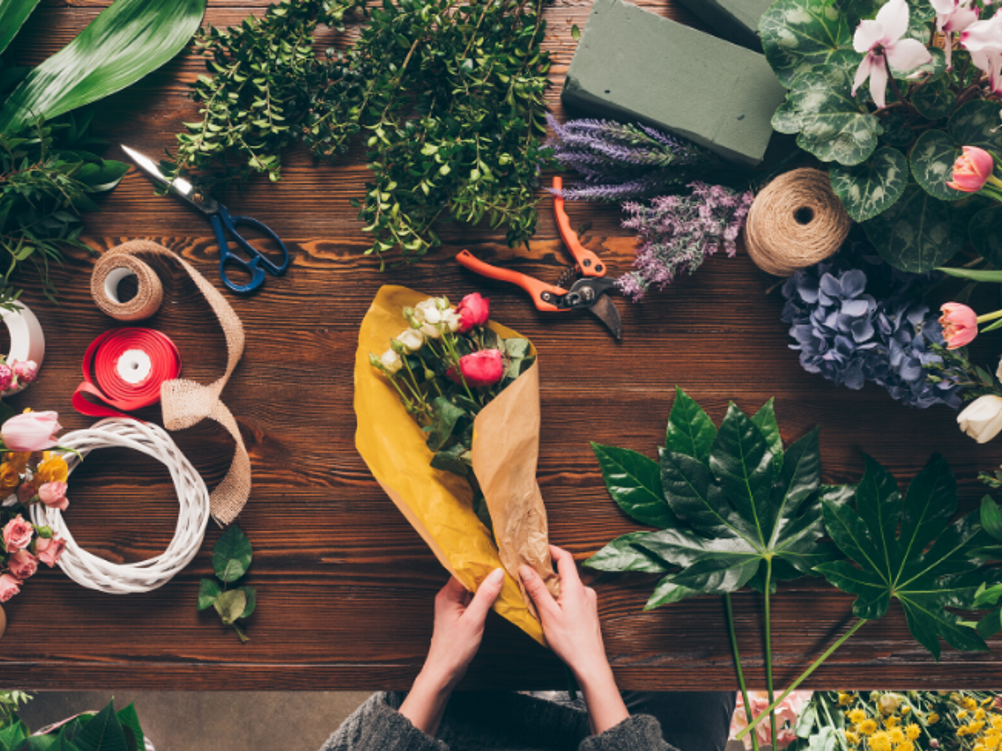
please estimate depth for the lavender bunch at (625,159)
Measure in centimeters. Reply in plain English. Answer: In this image, the depth of the lavender bunch at (625,159) is roughly 90.0 cm.
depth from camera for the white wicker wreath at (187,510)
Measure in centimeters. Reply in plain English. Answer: The distance between the camera and the white wicker wreath at (187,510) comes out to 89.7 cm.
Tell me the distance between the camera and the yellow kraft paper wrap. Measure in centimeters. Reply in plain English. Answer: The photo places the yellow kraft paper wrap at a depth of 88.2 cm.
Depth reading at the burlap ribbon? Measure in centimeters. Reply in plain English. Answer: The burlap ribbon has a depth from the camera of 90.0 cm.
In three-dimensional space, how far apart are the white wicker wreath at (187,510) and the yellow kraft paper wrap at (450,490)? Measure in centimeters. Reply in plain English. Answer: From the white wicker wreath at (187,510) to the yellow kraft paper wrap at (450,490) it is 28.3 cm.
